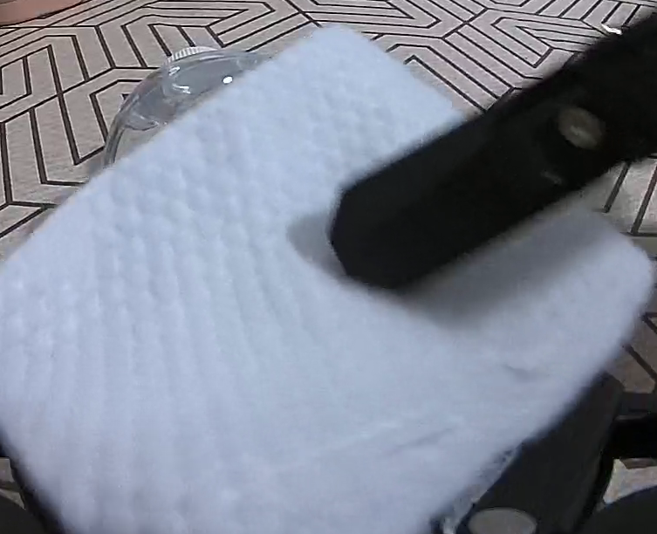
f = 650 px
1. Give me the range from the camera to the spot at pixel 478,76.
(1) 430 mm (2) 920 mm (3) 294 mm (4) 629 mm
3
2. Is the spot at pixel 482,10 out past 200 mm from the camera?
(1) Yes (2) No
1
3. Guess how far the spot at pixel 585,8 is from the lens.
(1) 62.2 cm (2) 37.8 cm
2
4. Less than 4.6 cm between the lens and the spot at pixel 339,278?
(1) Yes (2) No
2
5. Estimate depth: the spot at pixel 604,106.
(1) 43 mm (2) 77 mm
2
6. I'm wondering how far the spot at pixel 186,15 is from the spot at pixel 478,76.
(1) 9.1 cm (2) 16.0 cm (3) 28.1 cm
2
